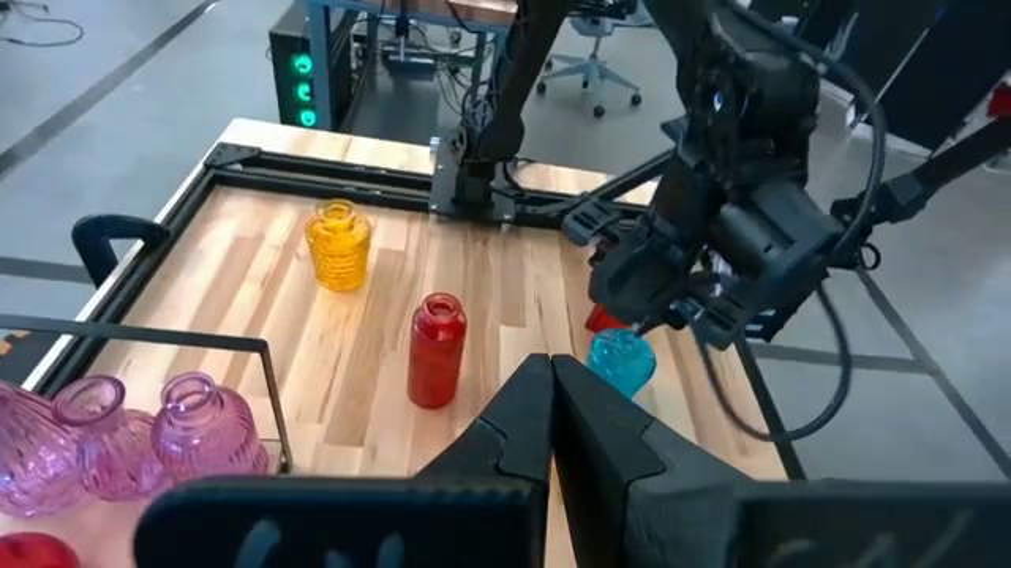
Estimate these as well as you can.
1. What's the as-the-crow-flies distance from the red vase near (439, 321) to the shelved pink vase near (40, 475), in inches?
Somewhere around 11.6 in.
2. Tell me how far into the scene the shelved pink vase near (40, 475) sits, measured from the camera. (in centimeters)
Somewhere near 34.1 cm.
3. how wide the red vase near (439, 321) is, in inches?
About 1.8 in.
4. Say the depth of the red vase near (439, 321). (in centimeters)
It's about 45.7 cm away.
